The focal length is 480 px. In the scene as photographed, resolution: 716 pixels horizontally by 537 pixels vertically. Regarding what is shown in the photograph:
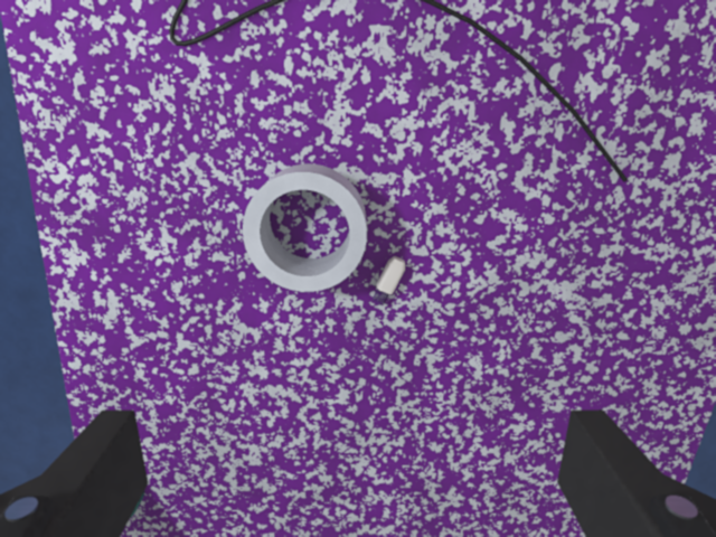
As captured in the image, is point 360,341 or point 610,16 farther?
point 360,341

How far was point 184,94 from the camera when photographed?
40.9 centimetres

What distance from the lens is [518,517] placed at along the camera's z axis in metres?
0.571

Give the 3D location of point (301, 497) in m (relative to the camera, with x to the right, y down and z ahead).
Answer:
(-0.066, 0.269, 0.562)

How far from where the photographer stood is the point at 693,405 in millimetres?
517

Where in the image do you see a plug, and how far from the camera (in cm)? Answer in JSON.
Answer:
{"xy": [388, 280], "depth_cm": 45.2}

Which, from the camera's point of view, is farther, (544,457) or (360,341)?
(544,457)

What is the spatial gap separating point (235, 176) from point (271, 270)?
95 mm

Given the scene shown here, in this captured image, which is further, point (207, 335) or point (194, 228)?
point (207, 335)

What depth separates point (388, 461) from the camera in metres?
0.543

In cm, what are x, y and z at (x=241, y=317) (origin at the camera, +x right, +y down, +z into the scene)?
(-11.8, 4.9, 48.2)

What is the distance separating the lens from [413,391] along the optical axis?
51.1cm

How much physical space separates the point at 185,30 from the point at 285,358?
315mm

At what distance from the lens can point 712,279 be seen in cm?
46.6

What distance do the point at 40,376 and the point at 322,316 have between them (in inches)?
48.88

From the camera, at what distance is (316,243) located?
455 millimetres

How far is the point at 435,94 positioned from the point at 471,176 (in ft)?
0.257

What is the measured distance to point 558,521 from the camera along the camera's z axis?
0.574m
